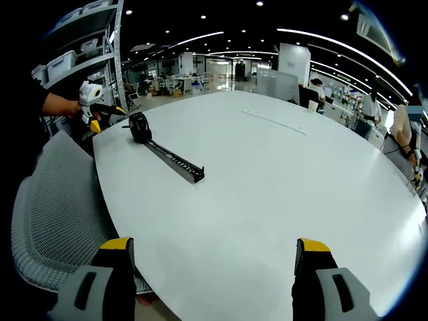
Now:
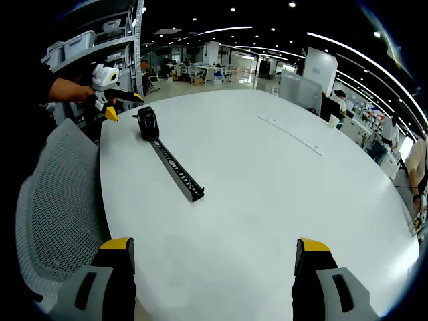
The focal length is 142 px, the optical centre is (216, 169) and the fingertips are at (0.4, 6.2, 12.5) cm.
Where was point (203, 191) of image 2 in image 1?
[203, 172]
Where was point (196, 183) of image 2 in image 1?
[196, 166]
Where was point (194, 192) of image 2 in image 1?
[195, 174]
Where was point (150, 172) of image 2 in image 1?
[149, 167]
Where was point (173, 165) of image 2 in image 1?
[170, 157]
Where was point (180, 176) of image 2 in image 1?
[179, 164]
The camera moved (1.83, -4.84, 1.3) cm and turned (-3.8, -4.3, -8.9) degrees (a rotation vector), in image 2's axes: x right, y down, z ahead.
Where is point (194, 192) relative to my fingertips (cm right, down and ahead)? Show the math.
Same point in image 1: (195, 174)
Lens distortion: small
With the camera's turn undone = (195, 174) rotated by (3.8, 4.3, 8.9) degrees = (206, 162)
Shift in y = 162 - 192 = -30 px
Pixels from centre = 162 - 169 = -7 px
Depth = (focal length * move down - pixels from centre * move ahead) / shift = (142 * (-4.84) - (-7) * 1.3) / (-30) = (-687.28 - (-9.1)) / (-30) = -678.18 / (-30) = 22.6 cm
Right of the camera ~ -3.6 cm
Down from the camera ~ 3.8 cm
Offset = (right, down, depth) - fingertips = (-3.6, 3.8, 22.6) - (0.4, 6.2, 12.5) = (-4.0, -2.4, 10.1) cm
Would closing now pinch that exact spot? no
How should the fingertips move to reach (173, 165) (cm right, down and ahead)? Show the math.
Same point in image 1: (170, 157)
Lens distortion: small
With the camera's turn undone = (170, 157) rotated by (3.8, 4.3, 8.9) degrees = (184, 142)
Shift in y = 142 - 165 = -23 px
Pixels from centre = 142 - 169 = -27 px
Depth = (focal length * move down - pixels from centre * move ahead) / shift = (142 * (-4.84) - (-27) * 1.3) / (-23) = (-687.28 - (-35.1)) / (-23) = -652.18 / (-23) = 28.4 cm
Right of the camera ~ -8.9 cm
Down from the camera ~ -0.8 cm
Offset = (right, down, depth) - fingertips = (-8.9, -0.8, 28.4) - (0.4, 6.2, 12.5) = (-9.3, -7.0, 15.9) cm
Would closing now pinch that exact spot? no
